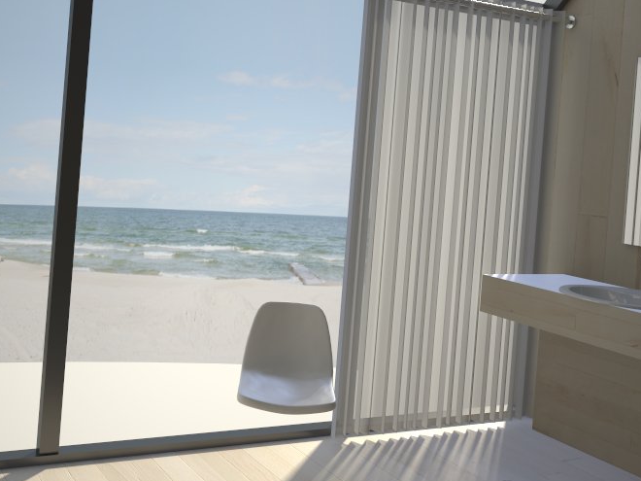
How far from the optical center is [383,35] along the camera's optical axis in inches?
151

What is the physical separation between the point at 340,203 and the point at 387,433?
1048cm

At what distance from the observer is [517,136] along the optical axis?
4.32 metres

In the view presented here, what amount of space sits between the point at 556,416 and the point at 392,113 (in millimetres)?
1688

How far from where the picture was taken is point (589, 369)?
416 cm

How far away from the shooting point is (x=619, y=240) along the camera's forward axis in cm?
416

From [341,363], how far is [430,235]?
2.37 ft

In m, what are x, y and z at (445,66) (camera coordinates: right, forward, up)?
(0.59, 4.05, 0.82)

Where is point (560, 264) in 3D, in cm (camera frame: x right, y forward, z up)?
(122, 448, -12)

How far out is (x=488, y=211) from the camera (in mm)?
4310

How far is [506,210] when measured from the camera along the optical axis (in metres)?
4.31

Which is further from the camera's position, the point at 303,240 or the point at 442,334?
the point at 303,240

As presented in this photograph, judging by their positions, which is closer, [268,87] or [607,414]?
[607,414]

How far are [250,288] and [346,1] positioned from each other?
16.6 feet

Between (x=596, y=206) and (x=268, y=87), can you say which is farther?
(x=268, y=87)

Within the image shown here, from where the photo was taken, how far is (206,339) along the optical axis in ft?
47.0

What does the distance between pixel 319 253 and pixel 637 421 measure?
10.8m

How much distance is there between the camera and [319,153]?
1439 cm

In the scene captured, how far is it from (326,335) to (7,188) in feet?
34.9

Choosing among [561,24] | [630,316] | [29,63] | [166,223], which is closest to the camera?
[630,316]

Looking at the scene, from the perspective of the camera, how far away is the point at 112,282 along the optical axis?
13742 millimetres

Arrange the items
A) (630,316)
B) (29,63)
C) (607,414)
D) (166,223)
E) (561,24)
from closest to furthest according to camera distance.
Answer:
(630,316) < (607,414) < (561,24) < (29,63) < (166,223)

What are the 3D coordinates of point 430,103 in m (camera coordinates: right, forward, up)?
(0.51, 3.99, 0.64)
